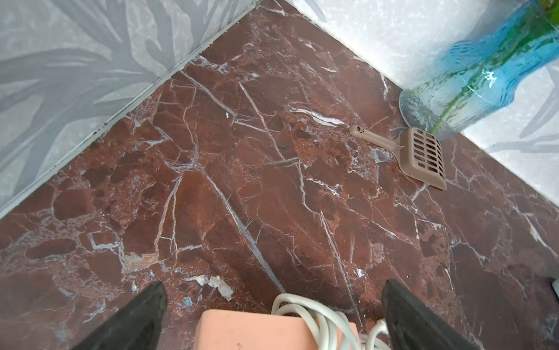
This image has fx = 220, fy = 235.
hey which is further back, pixel [60, 154] or the strip located at [253, 337]
pixel [60, 154]
What's the camera's distance to pixel [256, 72]? Round it.
approx. 36 centimeters
Pixel [182, 268] is how far from the camera? Round it.
approx. 24 centimeters
Which one is deeper in the image, pixel [75, 222] or pixel [334, 242]?
pixel [334, 242]
How far from the camera would you say pixel [128, 292] is? Round it.
approx. 22 centimeters
How far off is pixel [428, 292] from whoever took this picture? Round it.
approx. 32 centimeters
What's the spatial distance between pixel [334, 242] and the strip located at [253, 337]? Round it.
approx. 16 centimeters
how far away is pixel [182, 268] from pixel [256, 72]
Round it.
approx. 29 centimeters
